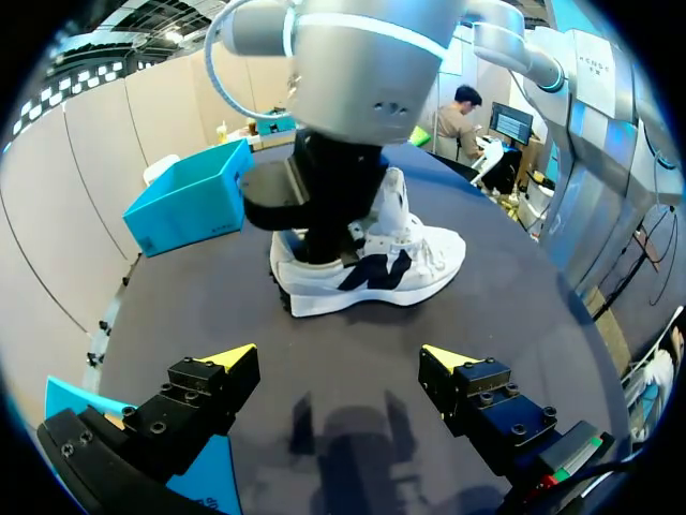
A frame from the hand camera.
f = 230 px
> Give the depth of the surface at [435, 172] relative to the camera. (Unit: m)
0.627 meters.
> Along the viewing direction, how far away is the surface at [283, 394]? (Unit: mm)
231 millimeters.
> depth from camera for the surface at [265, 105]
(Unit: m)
1.857 meters.
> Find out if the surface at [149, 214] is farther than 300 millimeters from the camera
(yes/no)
Yes.
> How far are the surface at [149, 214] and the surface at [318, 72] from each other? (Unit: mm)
499 millimeters.
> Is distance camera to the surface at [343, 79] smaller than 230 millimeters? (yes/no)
Yes.
